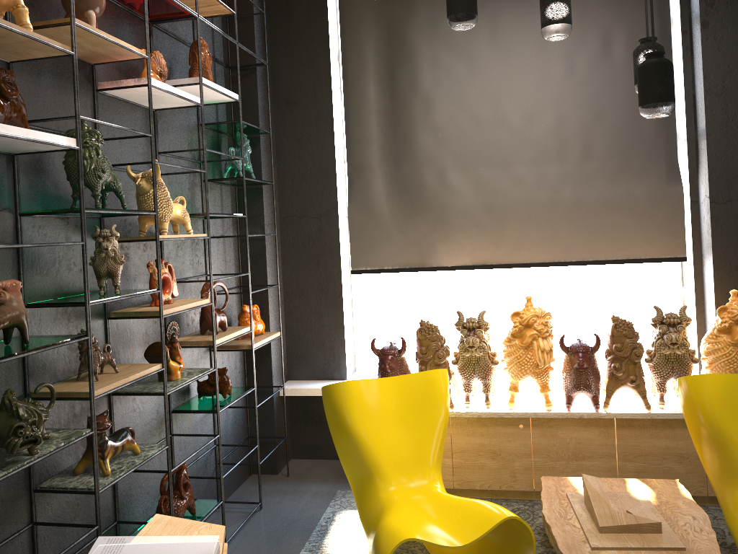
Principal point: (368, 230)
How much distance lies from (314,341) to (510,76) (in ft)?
7.42

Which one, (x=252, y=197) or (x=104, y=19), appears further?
(x=252, y=197)

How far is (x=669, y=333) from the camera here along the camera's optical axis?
3.43m

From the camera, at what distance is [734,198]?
377 centimetres

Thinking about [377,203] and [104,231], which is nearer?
[104,231]

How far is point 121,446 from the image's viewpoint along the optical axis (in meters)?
2.54

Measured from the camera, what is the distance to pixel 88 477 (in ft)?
7.89

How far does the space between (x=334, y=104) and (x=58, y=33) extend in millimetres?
2331

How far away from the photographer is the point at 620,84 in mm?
4093

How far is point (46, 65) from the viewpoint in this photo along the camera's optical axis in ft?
8.27

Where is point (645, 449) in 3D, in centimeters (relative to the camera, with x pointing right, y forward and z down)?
(152, 350, 120)

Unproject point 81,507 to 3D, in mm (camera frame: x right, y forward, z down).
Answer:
(-1169, 2588, 1122)

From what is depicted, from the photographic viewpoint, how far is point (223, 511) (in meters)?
3.24

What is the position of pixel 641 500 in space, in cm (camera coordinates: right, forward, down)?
(123, 287, 122)

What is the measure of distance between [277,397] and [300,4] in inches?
108

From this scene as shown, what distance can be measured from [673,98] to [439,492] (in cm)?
194

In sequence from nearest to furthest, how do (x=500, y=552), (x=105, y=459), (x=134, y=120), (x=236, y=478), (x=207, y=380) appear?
(x=105, y=459)
(x=500, y=552)
(x=134, y=120)
(x=207, y=380)
(x=236, y=478)

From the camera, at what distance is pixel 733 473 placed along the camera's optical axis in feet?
8.96

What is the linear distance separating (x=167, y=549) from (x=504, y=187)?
3.00m

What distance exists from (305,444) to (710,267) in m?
2.91

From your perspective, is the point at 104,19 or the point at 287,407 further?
the point at 287,407

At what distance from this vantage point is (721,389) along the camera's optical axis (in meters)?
2.77

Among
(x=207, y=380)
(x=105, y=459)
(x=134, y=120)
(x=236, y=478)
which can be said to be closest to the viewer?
(x=105, y=459)
